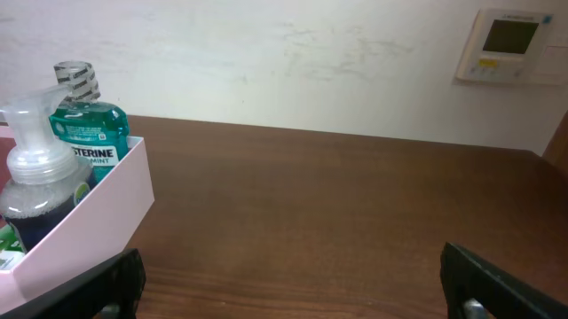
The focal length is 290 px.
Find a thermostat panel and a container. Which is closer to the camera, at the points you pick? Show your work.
Thermostat panel: at (506, 44), depth ≈ 52.2 cm
Container: at (98, 217), depth ≈ 25.0 cm
Depths: 25.0 < 52.2
Closer to the camera: container
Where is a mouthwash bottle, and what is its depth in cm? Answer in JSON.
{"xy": [87, 128], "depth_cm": 29.0}
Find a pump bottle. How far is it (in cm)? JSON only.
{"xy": [33, 181], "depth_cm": 21.5}
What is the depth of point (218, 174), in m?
0.446
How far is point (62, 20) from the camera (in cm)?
53.7
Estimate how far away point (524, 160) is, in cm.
59.1
